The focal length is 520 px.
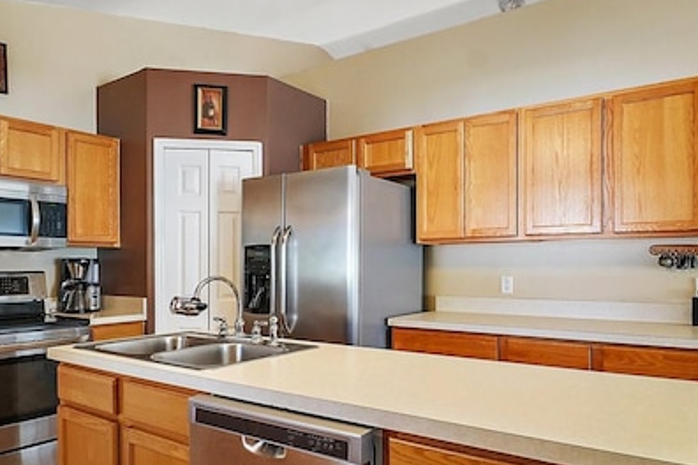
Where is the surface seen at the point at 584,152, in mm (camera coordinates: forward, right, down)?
(2806, 1285, -431)

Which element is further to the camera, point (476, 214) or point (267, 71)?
point (267, 71)

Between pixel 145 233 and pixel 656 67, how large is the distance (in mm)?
3363

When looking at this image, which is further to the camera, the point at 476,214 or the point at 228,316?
the point at 228,316

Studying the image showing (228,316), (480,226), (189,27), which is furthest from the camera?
(189,27)

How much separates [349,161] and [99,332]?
2003mm

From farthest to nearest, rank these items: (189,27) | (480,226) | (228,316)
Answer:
(189,27) > (228,316) > (480,226)

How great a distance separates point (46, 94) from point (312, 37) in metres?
2.08

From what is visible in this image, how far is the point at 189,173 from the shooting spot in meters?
3.83

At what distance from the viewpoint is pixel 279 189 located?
3316 mm

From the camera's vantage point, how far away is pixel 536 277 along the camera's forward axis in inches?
127

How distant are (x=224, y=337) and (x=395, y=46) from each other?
278cm

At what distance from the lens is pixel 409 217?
3.55 metres

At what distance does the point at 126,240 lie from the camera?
3882 mm

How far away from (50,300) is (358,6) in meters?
3.13

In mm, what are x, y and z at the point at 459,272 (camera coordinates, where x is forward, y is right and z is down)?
(3582, 774, 281)

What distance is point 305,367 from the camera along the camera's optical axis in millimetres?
1615

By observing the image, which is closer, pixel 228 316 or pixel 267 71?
pixel 228 316

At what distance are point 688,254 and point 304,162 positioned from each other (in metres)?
2.66

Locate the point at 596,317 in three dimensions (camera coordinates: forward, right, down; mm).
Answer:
(2957, 1463, 505)

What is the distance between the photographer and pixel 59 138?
3.66 metres

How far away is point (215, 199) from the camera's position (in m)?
3.83

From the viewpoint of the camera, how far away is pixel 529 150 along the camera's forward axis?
2991 mm
